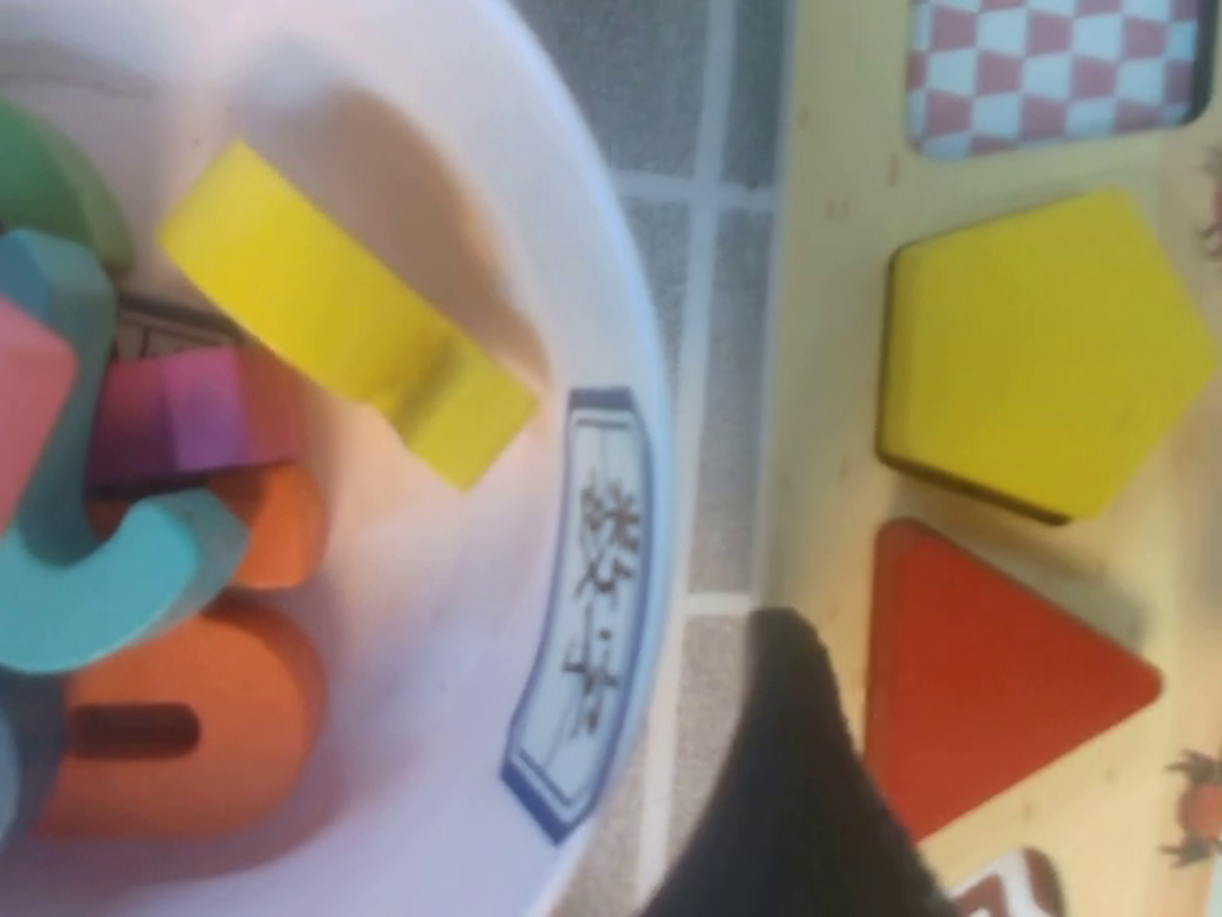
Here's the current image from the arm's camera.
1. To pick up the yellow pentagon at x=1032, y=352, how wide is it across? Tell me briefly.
Maybe 36 millimetres.
